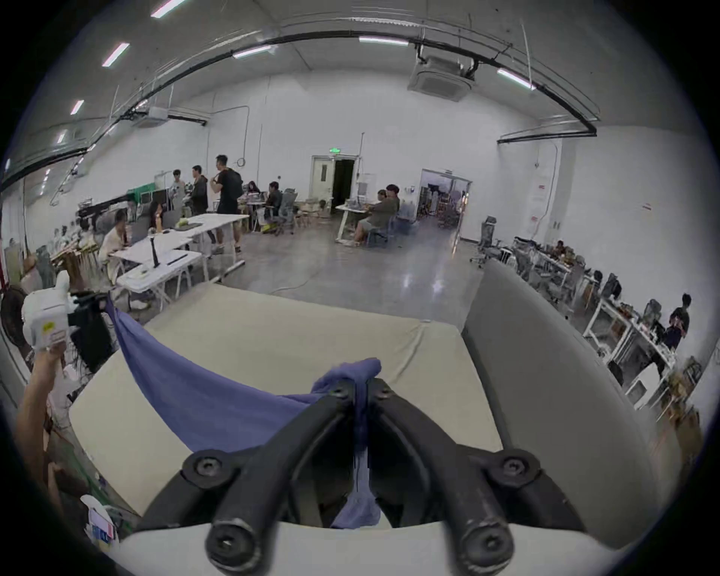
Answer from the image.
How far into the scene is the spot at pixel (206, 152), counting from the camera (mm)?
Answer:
5681 mm
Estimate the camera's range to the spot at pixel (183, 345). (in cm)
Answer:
84.4 cm
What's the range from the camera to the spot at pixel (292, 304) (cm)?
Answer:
135.0 cm
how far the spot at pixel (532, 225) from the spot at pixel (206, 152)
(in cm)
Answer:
1215.0 cm
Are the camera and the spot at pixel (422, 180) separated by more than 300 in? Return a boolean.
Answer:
false
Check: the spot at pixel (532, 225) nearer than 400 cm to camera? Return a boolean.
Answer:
false
